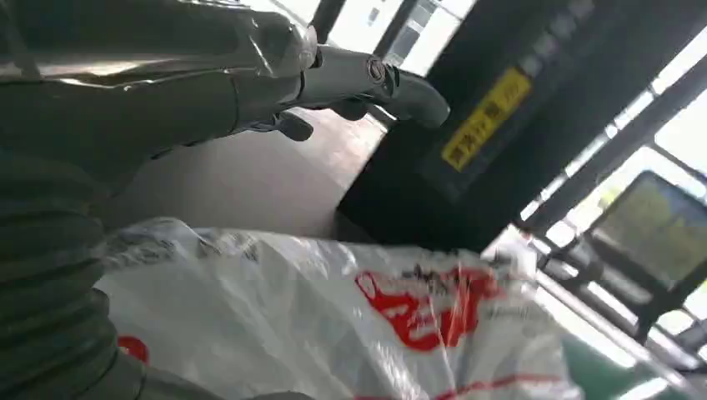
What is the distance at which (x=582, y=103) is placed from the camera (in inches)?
10.68

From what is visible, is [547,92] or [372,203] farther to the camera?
[372,203]

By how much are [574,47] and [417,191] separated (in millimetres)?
170

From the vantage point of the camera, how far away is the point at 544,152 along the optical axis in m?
0.291

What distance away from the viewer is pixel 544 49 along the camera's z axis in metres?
0.273

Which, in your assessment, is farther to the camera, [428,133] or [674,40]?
[428,133]

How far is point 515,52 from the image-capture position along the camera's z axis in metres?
0.282

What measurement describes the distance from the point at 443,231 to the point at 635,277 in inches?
56.01

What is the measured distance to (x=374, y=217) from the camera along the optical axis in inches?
14.80

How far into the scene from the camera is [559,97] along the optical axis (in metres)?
0.277

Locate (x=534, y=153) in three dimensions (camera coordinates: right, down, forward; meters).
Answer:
(0.145, -0.040, 0.294)

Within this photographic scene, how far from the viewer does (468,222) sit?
33.2cm

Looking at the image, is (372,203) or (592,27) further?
(372,203)

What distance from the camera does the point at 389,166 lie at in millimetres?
355

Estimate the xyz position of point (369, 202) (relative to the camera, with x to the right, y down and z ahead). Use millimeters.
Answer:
(11, 1, 375)

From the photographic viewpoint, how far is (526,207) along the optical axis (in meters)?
0.307

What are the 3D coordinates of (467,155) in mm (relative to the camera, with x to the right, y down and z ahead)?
(96, -42, 318)

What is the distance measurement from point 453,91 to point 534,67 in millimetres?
64

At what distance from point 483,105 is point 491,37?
0.177ft

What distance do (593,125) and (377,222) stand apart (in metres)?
0.208

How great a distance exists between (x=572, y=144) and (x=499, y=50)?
0.312ft
